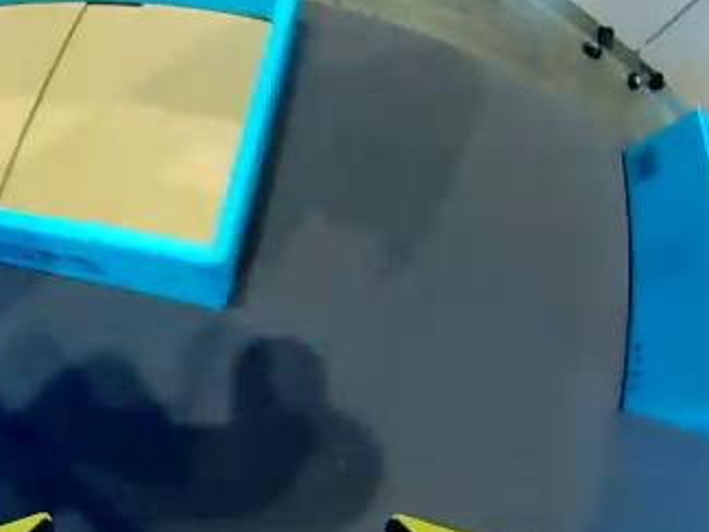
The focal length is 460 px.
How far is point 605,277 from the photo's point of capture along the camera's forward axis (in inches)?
17.39

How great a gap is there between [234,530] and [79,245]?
241 millimetres

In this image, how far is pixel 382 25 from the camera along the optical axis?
44.6cm

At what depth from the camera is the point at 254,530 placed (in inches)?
11.93

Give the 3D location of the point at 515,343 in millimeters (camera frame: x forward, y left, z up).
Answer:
(394, -147, -62)

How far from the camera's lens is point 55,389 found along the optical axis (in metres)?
0.289

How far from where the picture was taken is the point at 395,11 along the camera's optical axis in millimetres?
1502

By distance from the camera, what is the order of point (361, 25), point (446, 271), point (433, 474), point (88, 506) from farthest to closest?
point (361, 25) > point (446, 271) > point (433, 474) > point (88, 506)

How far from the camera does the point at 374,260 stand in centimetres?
37.6

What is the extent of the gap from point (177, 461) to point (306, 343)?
0.133 meters

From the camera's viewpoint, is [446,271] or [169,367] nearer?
[169,367]

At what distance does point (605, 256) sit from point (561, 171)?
0.319ft

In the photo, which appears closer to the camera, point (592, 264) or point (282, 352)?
point (282, 352)

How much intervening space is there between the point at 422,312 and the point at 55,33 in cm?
44.0

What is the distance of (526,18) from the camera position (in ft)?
5.556

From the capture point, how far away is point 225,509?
0.990 ft

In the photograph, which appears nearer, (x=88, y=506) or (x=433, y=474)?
(x=88, y=506)

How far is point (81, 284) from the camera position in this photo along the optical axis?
31.3 cm

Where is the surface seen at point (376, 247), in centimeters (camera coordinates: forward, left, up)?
(37.9, -1.8, 1.5)

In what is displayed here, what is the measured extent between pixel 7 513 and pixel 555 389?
19.48 inches

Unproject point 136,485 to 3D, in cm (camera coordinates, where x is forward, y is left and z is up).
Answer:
(28.8, 15.8, -16.4)

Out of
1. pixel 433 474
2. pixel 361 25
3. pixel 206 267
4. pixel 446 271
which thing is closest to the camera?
pixel 206 267

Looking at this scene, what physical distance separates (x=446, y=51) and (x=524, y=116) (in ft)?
0.343
